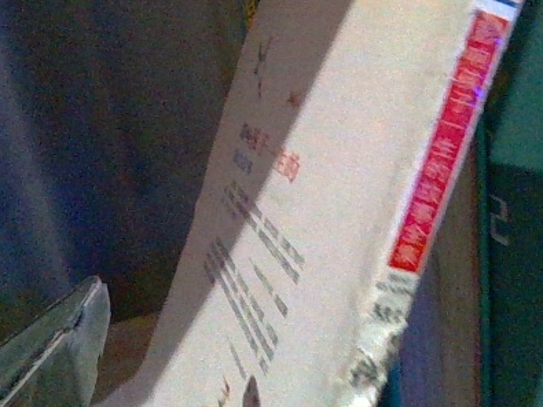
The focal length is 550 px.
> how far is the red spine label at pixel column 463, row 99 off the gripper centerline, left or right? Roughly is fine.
1 inch to the right
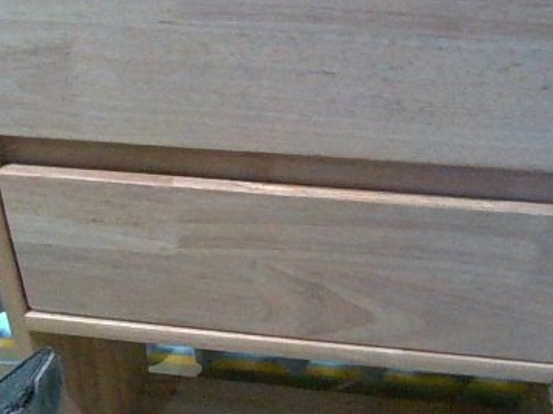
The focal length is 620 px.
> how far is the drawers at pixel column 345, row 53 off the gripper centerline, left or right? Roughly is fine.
2 inches to the right
